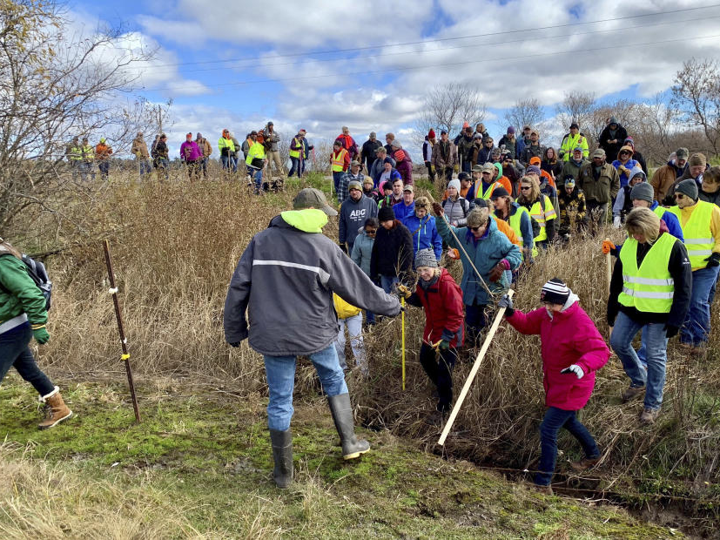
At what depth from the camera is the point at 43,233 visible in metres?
7.91

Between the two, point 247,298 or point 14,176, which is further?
point 14,176

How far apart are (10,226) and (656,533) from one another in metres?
8.35

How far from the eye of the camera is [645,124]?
28.0 meters

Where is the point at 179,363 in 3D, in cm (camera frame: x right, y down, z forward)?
(-208, 108, 616)

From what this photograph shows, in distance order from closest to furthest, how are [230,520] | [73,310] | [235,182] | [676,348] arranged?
1. [230,520]
2. [676,348]
3. [73,310]
4. [235,182]

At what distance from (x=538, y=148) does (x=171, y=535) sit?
38.7ft

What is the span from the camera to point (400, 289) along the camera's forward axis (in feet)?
15.4

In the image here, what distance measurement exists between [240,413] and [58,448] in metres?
1.44

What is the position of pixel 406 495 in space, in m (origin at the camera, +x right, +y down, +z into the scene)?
(0.31, 1.50, 3.51)

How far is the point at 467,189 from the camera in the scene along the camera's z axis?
8.23m

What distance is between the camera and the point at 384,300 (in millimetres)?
3535

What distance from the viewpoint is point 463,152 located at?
42.7ft

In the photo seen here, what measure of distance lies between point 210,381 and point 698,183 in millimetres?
6377

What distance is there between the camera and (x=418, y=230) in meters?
6.96

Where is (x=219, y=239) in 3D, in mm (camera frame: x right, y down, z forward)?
(-2046, -453, 7766)

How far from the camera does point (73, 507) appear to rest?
305 centimetres

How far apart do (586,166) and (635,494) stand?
6720 millimetres

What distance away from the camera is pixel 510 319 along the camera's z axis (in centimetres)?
420

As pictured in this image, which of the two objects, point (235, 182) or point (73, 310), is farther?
point (235, 182)

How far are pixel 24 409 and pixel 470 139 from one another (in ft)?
35.8

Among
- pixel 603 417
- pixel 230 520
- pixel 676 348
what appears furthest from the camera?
pixel 676 348

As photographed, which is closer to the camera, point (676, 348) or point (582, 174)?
point (676, 348)
